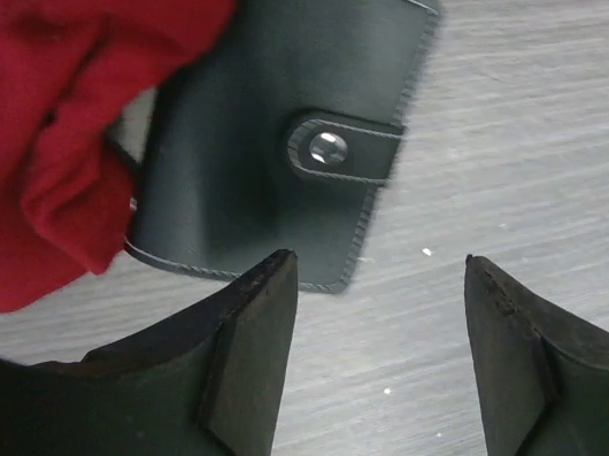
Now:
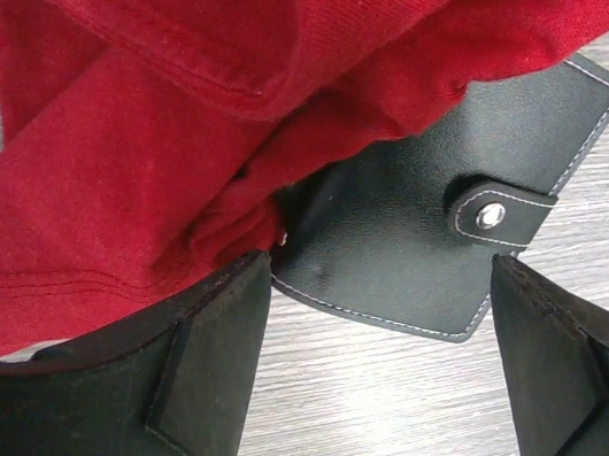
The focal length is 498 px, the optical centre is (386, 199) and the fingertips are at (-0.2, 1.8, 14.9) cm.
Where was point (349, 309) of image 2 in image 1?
[223, 272]
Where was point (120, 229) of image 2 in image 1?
out of view
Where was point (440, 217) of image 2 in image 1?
[278, 155]
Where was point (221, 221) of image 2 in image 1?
[46, 176]
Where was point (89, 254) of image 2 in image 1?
out of view
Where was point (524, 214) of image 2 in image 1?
[370, 145]
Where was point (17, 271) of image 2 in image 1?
out of view
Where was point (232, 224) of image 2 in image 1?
[61, 181]
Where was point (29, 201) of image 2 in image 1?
out of view
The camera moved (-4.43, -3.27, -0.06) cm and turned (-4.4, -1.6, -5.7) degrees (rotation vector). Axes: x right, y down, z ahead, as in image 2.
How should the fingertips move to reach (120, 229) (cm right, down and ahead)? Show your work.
Match in image 1: out of view, so can't triangulate
Depth ≈ 13.0 cm
Right of the camera = (x - centre x) * depth / focal length = (120 - 386) * 13.0 / 498 = -6.9 cm
Down from the camera = (y - centre y) * depth / focal length = (229 - 199) * 13.0 / 498 = 0.8 cm
From the fingertips = (right, down, depth) - fingertips = (-6.9, 0.8, 13.0) - (-0.2, 1.8, 14.9) = (-6.7, -1.0, -1.9) cm
Between the fingers? no
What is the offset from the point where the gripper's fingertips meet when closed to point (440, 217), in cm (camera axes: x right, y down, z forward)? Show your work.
Match in image 1: (278, 155)
Lens distortion: small
Corrected for the turn = (278, 155) rotated by (4.4, 1.6, 5.7) degrees = (298, 107)
Shift in x = 298 - 440 = -142 px
Pixels from centre = 298 - 386 = -88 px
Depth = (focal length * move right - pixels from centre * move ahead) / shift = (498 * (-4.43) - (-88) * (-0.06)) / (-142) = (-2206.14 - 5.28) / (-142) = -2211.42 / (-142) = 15.6 cm
Right of the camera = (x - centre x) * depth / focal length = (440 - 386) * 15.6 / 498 = 1.7 cm
Down from the camera = (y - centre y) * depth / focal length = (217 - 199) * 15.6 / 498 = 0.6 cm
From the fingertips = (right, down, depth) - fingertips = (1.7, 0.6, 15.6) - (-0.2, 1.8, 14.9) = (1.9, -1.2, 0.7) cm
Between the fingers? maybe
